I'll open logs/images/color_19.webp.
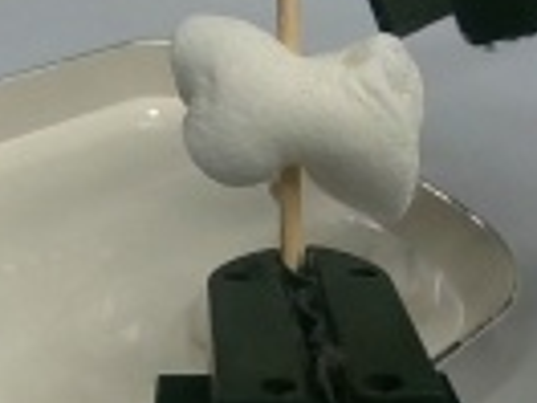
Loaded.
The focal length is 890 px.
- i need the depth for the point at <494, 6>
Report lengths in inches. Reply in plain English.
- Somewhere near 5.3 inches.
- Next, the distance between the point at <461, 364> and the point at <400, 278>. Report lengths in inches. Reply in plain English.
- They're about 1.2 inches apart.
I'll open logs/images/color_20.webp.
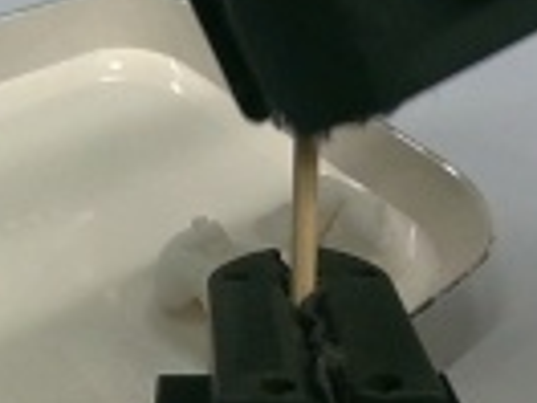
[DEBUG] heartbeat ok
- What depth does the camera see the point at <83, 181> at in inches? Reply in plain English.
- 9.4 inches or so.
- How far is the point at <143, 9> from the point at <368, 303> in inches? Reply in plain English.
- roughly 8.3 inches
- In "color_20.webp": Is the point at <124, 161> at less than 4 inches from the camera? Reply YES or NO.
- NO
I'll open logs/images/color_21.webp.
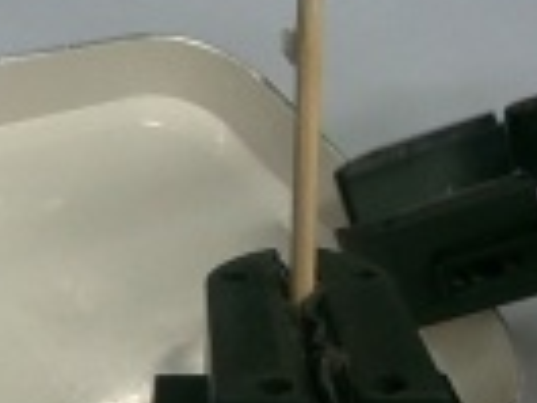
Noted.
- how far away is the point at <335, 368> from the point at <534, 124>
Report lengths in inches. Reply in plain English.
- 6.0 inches
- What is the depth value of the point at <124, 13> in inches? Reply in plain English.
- Roughly 12.2 inches.
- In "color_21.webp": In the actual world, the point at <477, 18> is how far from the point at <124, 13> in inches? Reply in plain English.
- The distance is about 7.0 inches.
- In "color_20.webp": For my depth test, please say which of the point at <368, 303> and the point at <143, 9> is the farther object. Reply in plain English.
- That would be the point at <143, 9>.
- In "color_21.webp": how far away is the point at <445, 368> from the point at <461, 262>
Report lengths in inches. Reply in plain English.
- My estimate is 2.8 inches.
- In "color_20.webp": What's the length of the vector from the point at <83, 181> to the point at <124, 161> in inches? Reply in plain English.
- I'd say 0.6 inches.
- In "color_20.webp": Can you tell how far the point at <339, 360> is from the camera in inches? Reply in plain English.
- It's 3.4 inches away.
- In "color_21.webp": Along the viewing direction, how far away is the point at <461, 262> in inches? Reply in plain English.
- Approximately 7.0 inches.
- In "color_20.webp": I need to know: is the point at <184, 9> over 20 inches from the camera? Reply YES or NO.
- NO
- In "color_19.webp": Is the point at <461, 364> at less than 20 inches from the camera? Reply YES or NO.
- YES
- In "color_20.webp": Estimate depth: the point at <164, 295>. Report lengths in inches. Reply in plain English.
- Estimated at 8.4 inches.
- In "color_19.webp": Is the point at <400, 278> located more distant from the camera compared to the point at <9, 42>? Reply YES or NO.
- NO
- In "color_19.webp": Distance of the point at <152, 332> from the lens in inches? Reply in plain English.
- Roughly 8.7 inches.
